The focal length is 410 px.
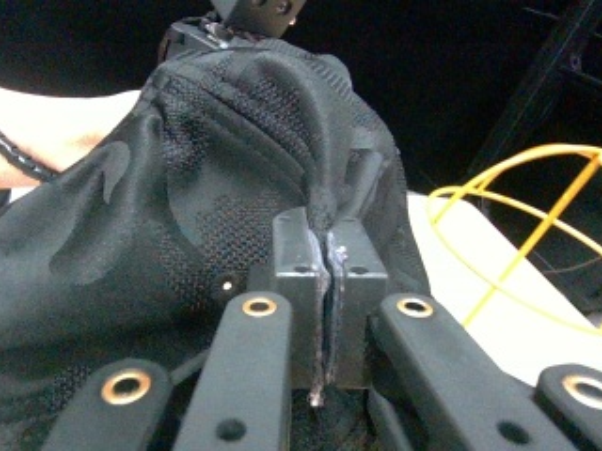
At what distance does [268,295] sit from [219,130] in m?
0.058

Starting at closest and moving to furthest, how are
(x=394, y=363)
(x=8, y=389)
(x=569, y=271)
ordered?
(x=394, y=363), (x=8, y=389), (x=569, y=271)

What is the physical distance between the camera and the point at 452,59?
131.1cm

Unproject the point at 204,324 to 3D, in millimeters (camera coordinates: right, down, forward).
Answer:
(-25, 26, 105)

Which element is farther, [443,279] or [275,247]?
[443,279]

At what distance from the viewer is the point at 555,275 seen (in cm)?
162.1

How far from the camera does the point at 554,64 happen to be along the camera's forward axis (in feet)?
4.382

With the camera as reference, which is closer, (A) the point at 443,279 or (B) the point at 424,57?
(A) the point at 443,279

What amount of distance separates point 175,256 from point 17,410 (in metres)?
0.050

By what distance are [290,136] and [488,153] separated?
161.6cm

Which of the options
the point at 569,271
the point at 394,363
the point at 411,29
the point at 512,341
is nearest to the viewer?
the point at 394,363

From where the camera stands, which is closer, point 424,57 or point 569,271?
point 424,57

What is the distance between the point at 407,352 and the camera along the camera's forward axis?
64 millimetres

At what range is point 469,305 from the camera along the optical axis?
53.9 centimetres

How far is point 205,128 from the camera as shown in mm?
114

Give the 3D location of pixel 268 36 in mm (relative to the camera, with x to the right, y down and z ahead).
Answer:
(-19, -108, 231)

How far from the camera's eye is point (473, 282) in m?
0.581

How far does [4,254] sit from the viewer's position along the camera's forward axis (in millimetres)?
106

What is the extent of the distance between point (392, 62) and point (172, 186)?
1.283m

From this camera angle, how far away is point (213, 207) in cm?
11.2

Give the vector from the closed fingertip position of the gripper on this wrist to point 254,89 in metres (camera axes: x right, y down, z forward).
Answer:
(-0.015, -0.047, 0.008)

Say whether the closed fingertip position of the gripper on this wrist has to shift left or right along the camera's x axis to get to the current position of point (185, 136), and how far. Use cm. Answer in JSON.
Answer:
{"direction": "left", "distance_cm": 3.3}

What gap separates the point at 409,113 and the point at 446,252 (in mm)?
903

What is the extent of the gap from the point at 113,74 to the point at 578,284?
171.6 centimetres

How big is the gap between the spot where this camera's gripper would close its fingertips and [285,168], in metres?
0.025

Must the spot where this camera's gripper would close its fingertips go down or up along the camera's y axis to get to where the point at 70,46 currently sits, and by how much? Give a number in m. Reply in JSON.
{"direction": "up", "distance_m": 0.431}

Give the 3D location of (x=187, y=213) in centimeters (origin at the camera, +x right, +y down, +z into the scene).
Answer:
(-3.1, -0.3, 11.0)
